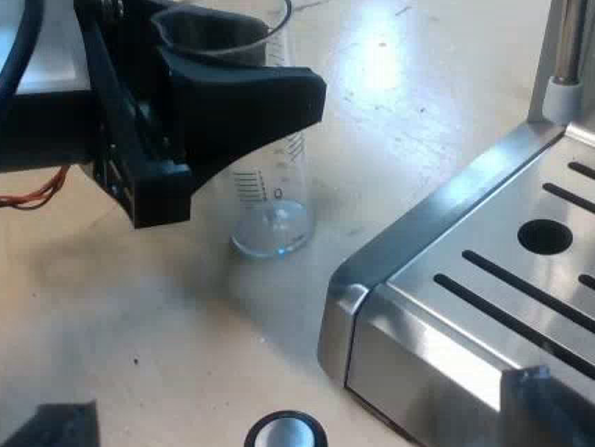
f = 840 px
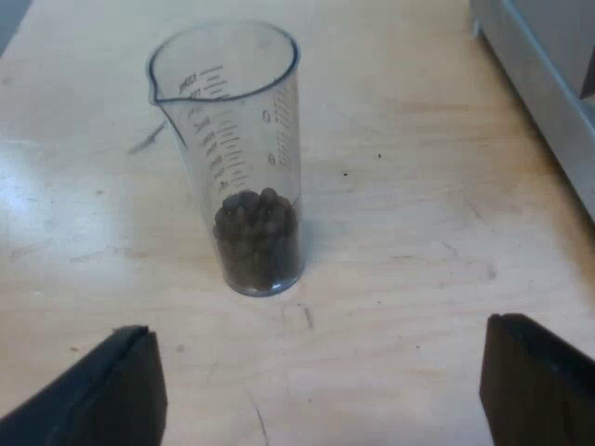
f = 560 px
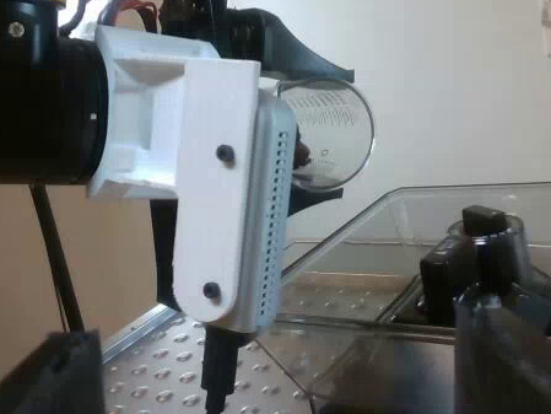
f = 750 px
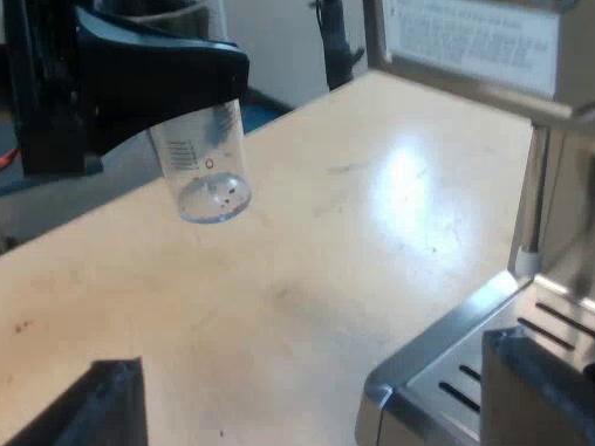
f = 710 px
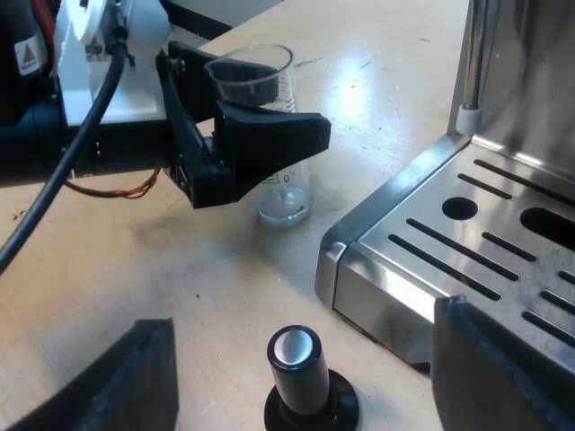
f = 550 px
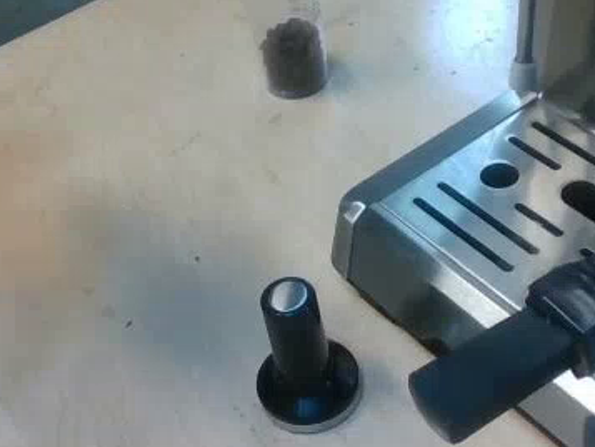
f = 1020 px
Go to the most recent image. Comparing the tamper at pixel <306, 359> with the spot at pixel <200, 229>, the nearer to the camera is the tamper at pixel <306, 359>.
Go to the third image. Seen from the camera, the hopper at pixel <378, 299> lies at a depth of 38.4 centimeters.
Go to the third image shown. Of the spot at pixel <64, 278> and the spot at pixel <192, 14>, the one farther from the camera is the spot at pixel <64, 278>.
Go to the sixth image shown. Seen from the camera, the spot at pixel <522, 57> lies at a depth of 49.3 centimeters.
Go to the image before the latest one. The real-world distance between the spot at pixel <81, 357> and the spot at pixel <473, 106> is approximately 27.8 centimeters.
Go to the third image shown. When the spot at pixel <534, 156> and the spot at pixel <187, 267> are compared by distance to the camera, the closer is the spot at pixel <187, 267>.
